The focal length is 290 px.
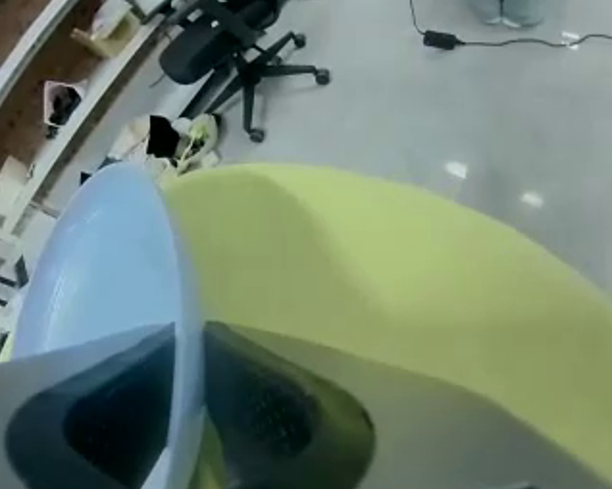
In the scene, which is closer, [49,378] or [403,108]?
[49,378]

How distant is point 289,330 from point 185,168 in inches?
52.27

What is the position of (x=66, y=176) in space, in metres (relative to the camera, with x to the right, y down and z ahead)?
(-1.626, -0.423, 1.506)

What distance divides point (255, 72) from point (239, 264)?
4.370 feet

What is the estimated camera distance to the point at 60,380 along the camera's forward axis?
0.190 ft

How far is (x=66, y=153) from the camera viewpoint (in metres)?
1.437

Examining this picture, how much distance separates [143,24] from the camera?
970mm

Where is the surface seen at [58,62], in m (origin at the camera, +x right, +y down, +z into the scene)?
(-1.461, -1.105, 1.109)

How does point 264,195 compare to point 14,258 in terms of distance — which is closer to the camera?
point 264,195

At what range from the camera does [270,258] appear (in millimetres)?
152

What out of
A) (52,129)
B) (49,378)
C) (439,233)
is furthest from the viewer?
(52,129)

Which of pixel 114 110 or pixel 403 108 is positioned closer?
pixel 403 108

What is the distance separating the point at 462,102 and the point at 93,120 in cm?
204.8

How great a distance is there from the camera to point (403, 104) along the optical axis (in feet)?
3.182

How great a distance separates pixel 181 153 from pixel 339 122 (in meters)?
0.772

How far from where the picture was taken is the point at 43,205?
1.469 m

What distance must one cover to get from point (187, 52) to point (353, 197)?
116.8 centimetres

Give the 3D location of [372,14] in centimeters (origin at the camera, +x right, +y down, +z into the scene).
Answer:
(39.3, -103.8, 116.6)

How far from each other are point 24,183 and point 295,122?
140.7 centimetres

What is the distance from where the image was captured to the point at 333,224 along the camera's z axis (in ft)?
0.473

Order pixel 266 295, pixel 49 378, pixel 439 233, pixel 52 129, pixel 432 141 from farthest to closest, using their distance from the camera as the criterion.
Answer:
pixel 52 129 → pixel 432 141 → pixel 266 295 → pixel 439 233 → pixel 49 378

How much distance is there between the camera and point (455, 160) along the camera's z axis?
85.0 centimetres

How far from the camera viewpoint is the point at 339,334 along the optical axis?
0.125 metres
